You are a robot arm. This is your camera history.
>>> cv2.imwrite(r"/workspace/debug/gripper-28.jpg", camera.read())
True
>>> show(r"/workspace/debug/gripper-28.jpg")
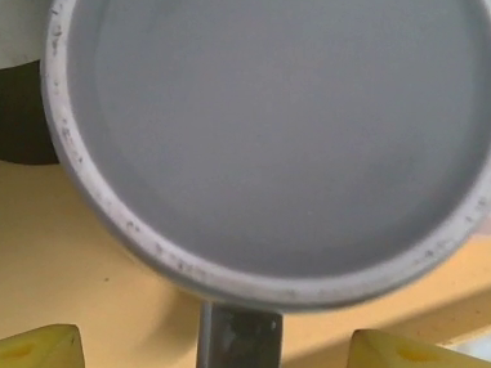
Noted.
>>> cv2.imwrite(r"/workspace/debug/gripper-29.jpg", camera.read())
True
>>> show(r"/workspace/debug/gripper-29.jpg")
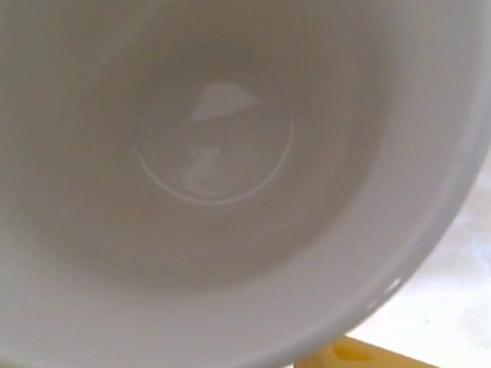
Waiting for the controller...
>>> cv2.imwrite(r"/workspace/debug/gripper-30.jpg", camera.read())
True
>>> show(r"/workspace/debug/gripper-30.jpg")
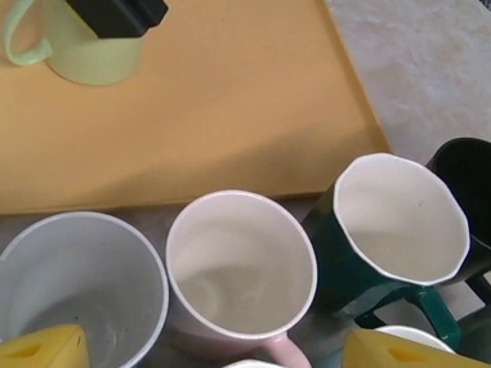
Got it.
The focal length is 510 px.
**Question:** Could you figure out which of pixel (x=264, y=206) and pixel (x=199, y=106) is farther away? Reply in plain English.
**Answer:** When pixel (x=264, y=206) and pixel (x=199, y=106) are compared by camera distance, the farther is pixel (x=199, y=106).

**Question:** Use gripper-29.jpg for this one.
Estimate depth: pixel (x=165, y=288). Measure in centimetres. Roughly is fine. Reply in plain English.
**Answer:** The range from the camera to pixel (x=165, y=288) is 7 cm.

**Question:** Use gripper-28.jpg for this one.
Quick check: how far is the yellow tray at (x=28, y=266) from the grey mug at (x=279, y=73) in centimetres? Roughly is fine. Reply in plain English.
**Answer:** The distance separating the yellow tray at (x=28, y=266) and the grey mug at (x=279, y=73) is roughly 13 cm.

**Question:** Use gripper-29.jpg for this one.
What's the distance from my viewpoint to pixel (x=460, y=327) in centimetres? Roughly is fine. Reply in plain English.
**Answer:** The camera is separated from pixel (x=460, y=327) by 15 cm.

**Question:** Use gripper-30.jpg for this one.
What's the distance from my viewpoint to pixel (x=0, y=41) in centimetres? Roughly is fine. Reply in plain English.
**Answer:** Pixel (x=0, y=41) lies at roughly 41 cm from the camera.

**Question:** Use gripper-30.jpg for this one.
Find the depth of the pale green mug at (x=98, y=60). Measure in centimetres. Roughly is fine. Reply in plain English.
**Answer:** Looking through the camera, the pale green mug at (x=98, y=60) is about 39 cm away.

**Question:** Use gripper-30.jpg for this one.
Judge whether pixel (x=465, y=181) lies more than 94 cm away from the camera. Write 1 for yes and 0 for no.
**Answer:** 0

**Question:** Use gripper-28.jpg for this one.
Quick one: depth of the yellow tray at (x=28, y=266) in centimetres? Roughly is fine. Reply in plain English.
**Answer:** In camera coordinates, the yellow tray at (x=28, y=266) has a depth of 17 cm.

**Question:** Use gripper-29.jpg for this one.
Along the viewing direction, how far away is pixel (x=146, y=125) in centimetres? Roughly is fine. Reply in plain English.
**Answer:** The distance between the lens and pixel (x=146, y=125) is 14 cm.

